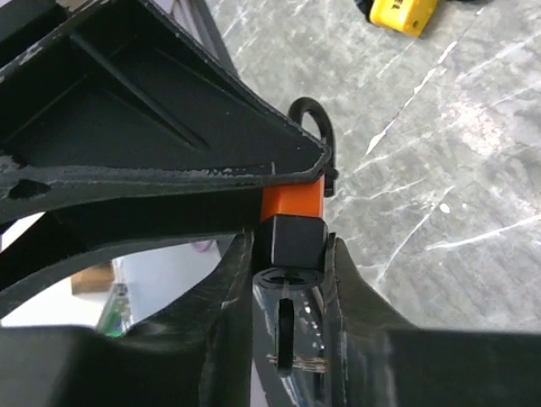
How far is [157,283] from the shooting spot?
770 millimetres

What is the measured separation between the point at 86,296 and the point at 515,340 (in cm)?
277.5

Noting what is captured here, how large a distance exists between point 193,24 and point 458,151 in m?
0.547

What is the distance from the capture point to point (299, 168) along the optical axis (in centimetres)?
12.9

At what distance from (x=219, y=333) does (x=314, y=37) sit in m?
0.406

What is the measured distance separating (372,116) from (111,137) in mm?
271

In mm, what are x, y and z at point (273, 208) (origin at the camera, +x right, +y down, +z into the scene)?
(1, 1, 134)

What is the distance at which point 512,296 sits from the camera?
9.94 inches

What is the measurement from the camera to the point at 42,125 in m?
0.126

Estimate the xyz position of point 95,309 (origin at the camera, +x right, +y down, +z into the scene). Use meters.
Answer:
(-0.961, 0.586, 2.541)

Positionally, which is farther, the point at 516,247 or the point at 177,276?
the point at 177,276

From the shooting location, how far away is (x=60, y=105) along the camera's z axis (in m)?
0.129

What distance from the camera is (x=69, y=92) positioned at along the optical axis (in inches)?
5.12

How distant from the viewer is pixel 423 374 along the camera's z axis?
0.102 ft

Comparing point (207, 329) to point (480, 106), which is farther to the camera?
point (480, 106)

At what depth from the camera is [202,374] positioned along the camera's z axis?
62mm

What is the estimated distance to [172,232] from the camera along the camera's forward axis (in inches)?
6.63

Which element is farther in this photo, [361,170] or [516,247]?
[361,170]

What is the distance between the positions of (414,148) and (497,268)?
0.105 meters

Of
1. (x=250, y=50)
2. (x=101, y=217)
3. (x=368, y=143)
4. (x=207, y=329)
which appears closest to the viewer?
(x=207, y=329)

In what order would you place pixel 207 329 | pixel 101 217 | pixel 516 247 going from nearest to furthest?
pixel 207 329 → pixel 101 217 → pixel 516 247

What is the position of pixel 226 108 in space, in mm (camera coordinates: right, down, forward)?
(-13, -29, 133)

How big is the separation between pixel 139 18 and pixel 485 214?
0.230 metres
